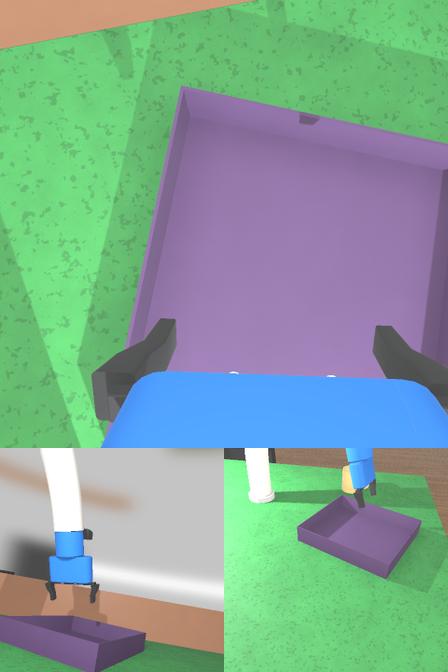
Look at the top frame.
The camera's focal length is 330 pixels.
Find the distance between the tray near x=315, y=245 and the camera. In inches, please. 10.5 inches or so.
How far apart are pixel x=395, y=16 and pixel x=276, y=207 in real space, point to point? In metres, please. My estimate is 0.210 metres.
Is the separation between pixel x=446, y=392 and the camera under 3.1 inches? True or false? False
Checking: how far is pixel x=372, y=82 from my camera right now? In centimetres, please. 28.4 centimetres, roughly.
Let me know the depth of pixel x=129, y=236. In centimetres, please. That's 27.1 centimetres.
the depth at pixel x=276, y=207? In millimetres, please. It's 270 millimetres away.
